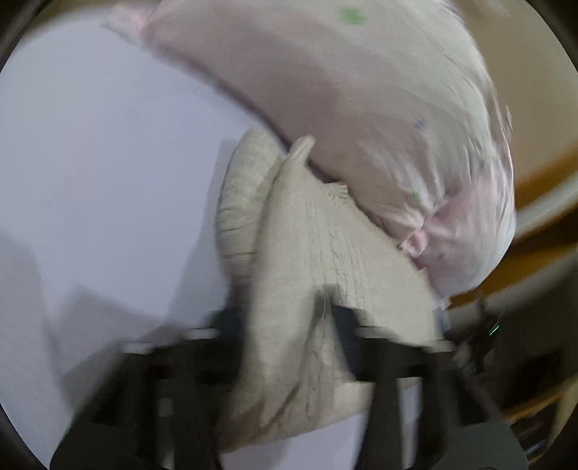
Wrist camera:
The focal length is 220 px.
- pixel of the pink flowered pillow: column 361, row 90
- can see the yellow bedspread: No
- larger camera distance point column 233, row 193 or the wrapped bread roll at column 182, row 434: No wrapped bread roll visible
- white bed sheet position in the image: column 108, row 145
